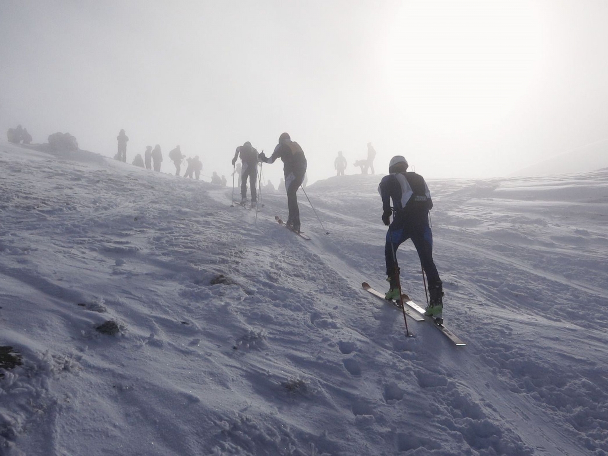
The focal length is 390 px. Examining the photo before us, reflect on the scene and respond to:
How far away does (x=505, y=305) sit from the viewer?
600 cm

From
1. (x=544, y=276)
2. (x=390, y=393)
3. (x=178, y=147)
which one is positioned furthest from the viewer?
(x=178, y=147)

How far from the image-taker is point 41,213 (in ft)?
24.1

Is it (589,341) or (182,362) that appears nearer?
(182,362)

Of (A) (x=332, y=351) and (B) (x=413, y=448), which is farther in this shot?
(A) (x=332, y=351)

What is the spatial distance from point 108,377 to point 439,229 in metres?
9.91

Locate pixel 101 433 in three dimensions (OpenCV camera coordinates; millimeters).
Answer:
(-1328, 1354, 2568)

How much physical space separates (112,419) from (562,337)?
16.6ft

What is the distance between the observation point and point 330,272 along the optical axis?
22.3 feet

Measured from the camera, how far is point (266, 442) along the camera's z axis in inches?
111

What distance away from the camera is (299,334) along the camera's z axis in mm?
4288

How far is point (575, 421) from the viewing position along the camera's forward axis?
3.52m

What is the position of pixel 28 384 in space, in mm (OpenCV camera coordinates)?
(-1909, 1087, 2725)

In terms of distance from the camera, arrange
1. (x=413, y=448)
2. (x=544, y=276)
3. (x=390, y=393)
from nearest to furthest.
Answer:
(x=413, y=448) < (x=390, y=393) < (x=544, y=276)

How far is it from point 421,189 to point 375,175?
1004 inches

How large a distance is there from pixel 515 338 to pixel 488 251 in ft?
15.4

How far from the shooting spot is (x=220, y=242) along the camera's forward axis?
7.16m

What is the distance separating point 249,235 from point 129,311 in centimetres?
430

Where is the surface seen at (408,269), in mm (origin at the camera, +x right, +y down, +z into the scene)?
(2016, 804, 7365)

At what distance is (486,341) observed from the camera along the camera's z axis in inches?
184

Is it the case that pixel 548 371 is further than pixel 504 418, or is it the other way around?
pixel 548 371

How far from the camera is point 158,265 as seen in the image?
18.5 feet

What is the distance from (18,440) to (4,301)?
6.04 feet
